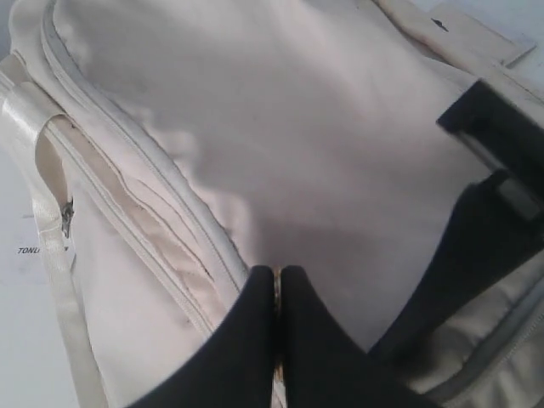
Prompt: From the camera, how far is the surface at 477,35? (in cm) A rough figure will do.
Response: The depth of the surface at 477,35 is 43 cm.

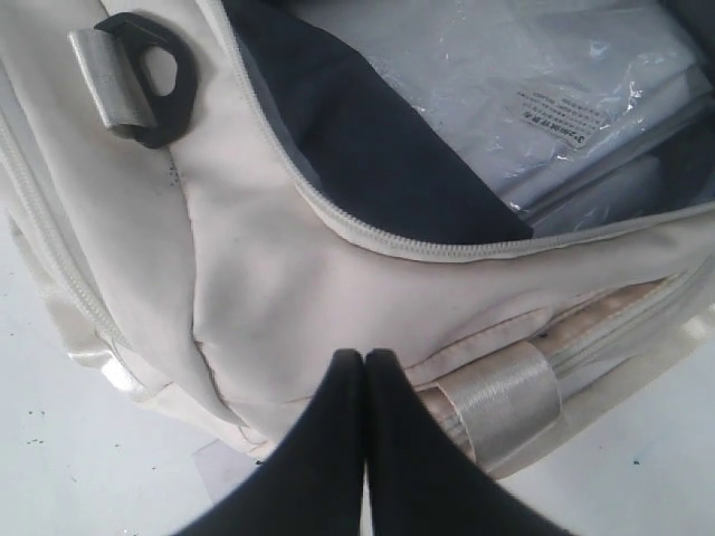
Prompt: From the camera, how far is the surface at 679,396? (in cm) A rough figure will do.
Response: The depth of the surface at 679,396 is 34 cm.

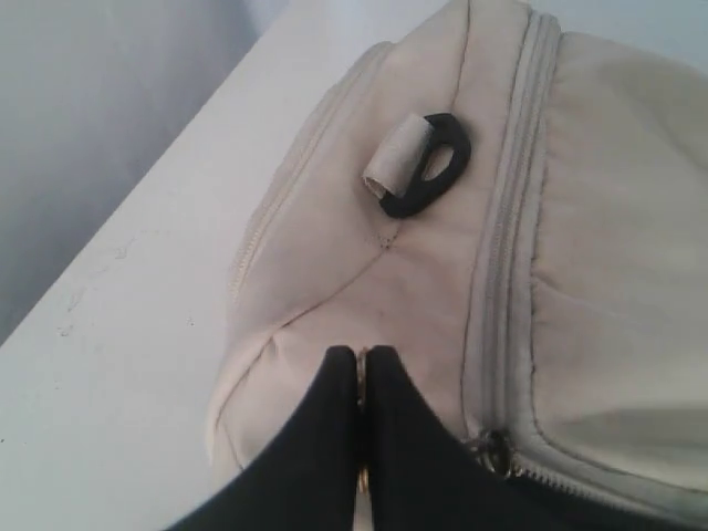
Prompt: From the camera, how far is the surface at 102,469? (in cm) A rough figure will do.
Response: The depth of the surface at 102,469 is 32 cm.

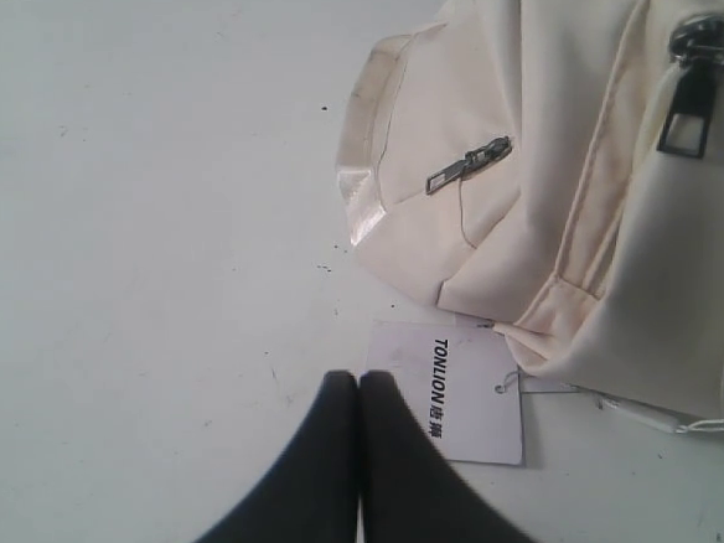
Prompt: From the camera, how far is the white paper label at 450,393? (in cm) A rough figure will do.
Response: The depth of the white paper label at 450,393 is 24 cm.

